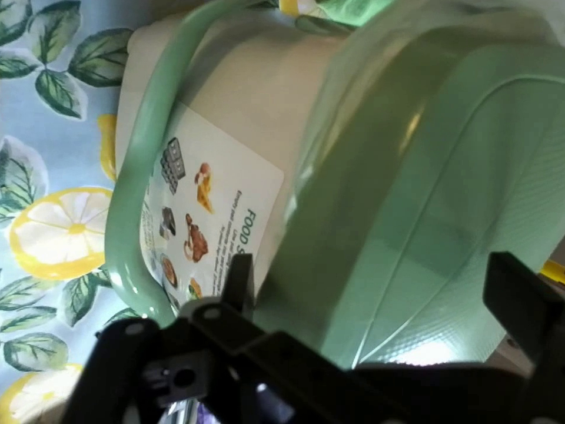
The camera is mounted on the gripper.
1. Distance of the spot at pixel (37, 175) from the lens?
26.2 centimeters
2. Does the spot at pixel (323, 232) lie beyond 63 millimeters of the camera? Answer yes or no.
yes
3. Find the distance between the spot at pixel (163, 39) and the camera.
22.5 centimeters
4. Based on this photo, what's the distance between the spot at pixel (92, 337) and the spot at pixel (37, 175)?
16.1 centimeters
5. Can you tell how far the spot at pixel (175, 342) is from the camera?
11.2 centimeters
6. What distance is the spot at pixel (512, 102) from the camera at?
12.7 centimeters
